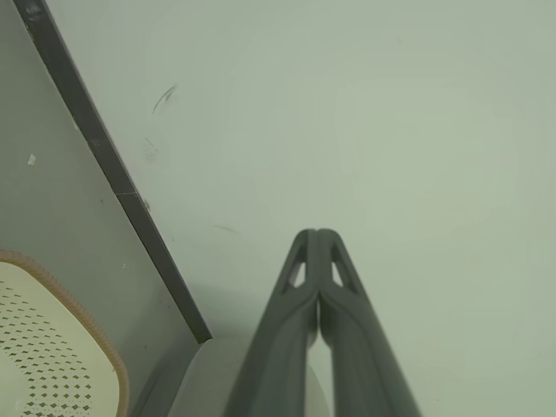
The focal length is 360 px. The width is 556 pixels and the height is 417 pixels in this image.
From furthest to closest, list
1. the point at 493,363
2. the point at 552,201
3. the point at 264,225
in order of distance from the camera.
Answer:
the point at 493,363 → the point at 264,225 → the point at 552,201

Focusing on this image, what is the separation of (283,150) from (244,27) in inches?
7.21

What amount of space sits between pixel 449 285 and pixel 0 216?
700 mm

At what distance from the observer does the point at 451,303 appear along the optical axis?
670 millimetres

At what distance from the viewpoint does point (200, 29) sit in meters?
0.481

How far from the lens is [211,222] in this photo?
678 millimetres

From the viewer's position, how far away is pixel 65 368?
0.463m

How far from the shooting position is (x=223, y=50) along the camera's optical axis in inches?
19.32

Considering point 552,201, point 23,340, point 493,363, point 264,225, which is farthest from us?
point 493,363

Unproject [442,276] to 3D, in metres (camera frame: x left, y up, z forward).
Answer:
(-0.304, -0.128, 0.636)

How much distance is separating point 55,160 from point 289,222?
0.370m

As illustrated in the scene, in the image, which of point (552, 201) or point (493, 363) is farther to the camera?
point (493, 363)

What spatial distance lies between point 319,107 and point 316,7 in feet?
0.427

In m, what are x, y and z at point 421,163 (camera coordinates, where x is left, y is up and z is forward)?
(-0.219, 0.067, 0.522)

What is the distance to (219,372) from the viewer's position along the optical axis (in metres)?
0.646

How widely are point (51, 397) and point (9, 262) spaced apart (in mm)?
225

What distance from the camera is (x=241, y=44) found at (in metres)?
0.482

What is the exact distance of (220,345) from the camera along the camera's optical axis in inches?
27.40

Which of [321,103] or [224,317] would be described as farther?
[224,317]

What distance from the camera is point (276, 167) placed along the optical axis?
0.581 m

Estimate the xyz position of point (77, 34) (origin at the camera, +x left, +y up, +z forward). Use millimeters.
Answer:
(282, 245, 522)

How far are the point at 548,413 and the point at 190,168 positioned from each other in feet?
3.288

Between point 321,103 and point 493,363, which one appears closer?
point 321,103
